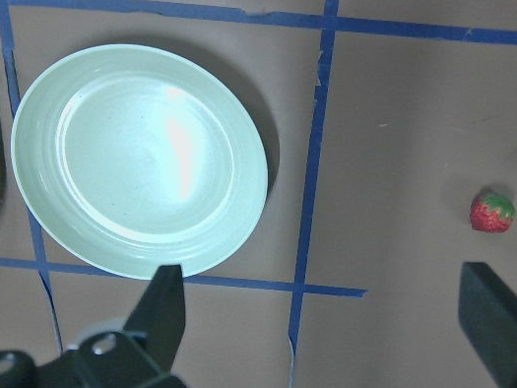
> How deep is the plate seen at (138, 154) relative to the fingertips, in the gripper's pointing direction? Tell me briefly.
Around 211 millimeters forward.
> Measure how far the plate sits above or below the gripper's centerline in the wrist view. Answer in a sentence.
It's 2 millimeters up.
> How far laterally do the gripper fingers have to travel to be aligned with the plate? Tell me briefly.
135 millimeters left.
